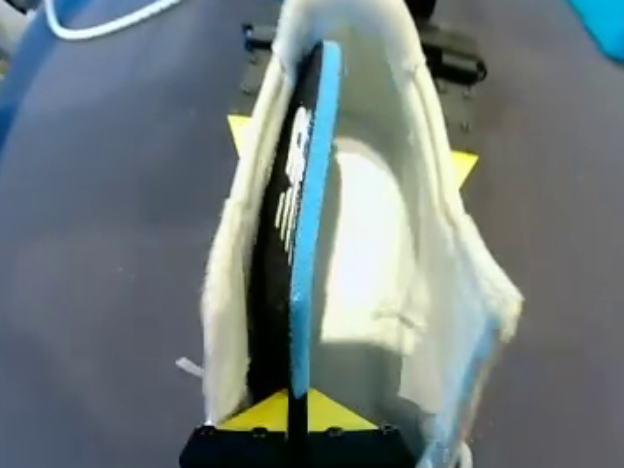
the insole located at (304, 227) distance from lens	10.7 cm.
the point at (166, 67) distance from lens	25.7 cm.
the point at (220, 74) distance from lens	24.7 cm.
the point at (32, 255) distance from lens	21.4 cm.
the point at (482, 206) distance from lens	19.8 cm.
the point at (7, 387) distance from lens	18.2 cm.
